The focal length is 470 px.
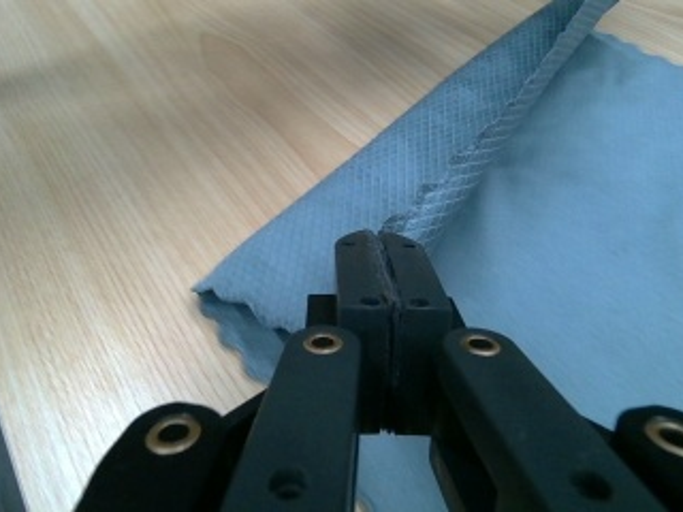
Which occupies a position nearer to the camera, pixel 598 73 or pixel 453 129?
pixel 453 129

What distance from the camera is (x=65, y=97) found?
21.5 centimetres

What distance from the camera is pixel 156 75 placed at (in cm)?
22.5

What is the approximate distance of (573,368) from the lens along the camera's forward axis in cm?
13.9

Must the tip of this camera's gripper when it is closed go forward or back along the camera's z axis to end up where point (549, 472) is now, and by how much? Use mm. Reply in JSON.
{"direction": "back", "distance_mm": 65}

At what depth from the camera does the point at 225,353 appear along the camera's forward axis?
141 millimetres

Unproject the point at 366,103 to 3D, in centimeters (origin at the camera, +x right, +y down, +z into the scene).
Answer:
(1.1, -7.0, 21.2)

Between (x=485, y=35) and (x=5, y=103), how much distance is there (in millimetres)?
239

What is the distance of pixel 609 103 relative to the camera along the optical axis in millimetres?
211

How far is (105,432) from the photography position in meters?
0.13

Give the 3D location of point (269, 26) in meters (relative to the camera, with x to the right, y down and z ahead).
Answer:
(-0.039, -0.124, 0.249)

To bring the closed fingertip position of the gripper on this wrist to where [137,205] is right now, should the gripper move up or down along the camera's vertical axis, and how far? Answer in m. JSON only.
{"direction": "up", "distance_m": 0.026}

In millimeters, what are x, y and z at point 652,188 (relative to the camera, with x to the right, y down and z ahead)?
(122, -26, 182)

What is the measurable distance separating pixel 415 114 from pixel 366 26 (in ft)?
0.34

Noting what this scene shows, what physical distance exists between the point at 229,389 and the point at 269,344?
0.02 m

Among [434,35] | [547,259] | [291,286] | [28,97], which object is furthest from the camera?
[434,35]

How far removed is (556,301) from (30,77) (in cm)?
25.5

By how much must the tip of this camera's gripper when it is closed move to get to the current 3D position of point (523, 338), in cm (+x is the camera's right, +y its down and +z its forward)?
(4.9, 1.9, 3.2)

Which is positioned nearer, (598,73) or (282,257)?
(282,257)

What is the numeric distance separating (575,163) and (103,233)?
0.613 feet

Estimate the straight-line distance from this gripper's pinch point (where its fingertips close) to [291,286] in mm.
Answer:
27

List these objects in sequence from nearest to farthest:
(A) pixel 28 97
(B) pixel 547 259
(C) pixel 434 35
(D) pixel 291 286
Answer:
(D) pixel 291 286, (B) pixel 547 259, (A) pixel 28 97, (C) pixel 434 35

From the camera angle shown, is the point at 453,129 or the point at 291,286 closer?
the point at 291,286

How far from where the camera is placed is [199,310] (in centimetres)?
15.2

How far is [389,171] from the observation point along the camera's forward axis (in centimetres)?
15.4

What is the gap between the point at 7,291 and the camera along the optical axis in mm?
156

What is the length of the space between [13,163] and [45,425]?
4.65 inches
